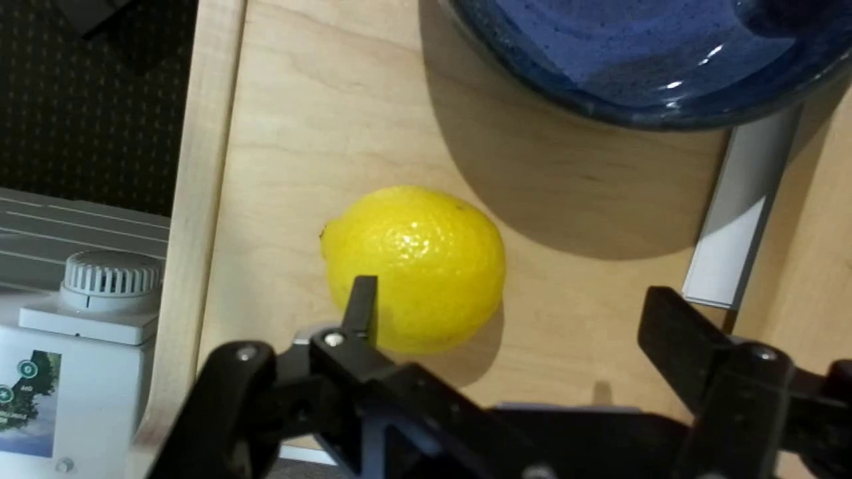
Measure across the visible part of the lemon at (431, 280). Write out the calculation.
Real size ~ 7.0 cm
Opposite edges: (354, 203), (479, 328)
Size in pixels = sqrt((479 - 354)**2 + (328 - 203)**2) = 177 px
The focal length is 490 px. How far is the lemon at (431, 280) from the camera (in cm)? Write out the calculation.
Distance from the camera = focal length * real size / size in pixels = 490 * 7.0 / 177 = 19.4 cm
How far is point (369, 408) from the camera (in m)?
0.09
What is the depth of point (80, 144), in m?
0.85
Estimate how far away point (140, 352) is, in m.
0.33
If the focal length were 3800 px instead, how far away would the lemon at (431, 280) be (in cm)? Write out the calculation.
Distance from the camera = focal length * real size / size in pixels = 3800 * 7.0 / 177 = 150.3 cm
